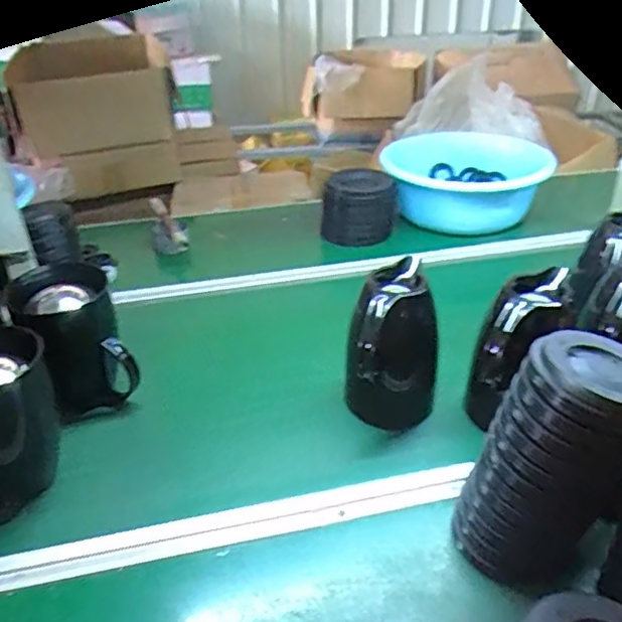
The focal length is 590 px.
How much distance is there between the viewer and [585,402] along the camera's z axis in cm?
51.7

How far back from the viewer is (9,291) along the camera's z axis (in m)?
0.761

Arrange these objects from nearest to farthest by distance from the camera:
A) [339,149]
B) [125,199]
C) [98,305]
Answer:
1. [98,305]
2. [125,199]
3. [339,149]

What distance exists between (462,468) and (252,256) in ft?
2.630

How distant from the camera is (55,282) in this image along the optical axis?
0.814 m

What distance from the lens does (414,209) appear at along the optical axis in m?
1.280

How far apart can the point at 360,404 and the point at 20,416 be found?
0.420m

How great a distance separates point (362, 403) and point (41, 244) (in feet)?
2.119

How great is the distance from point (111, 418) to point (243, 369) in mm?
384

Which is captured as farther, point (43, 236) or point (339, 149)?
point (339, 149)

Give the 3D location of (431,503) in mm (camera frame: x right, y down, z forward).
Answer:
(143, 229, 699)

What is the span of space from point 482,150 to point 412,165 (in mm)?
179

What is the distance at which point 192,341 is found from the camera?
3.637 feet

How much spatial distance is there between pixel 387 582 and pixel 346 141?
2.483 m

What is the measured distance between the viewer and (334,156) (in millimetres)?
2878

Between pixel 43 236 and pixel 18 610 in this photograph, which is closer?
pixel 18 610

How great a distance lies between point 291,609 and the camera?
1.930 feet

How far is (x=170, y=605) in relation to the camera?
59.5 centimetres

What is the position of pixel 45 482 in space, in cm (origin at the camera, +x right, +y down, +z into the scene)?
(-32.9, 21.3, 73.1)

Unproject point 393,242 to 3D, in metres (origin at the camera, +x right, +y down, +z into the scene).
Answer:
(0.180, -0.152, 1.296)

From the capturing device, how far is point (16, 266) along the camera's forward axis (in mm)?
1026

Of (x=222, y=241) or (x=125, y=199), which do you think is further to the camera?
(x=125, y=199)

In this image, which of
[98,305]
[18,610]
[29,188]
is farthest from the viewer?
[29,188]
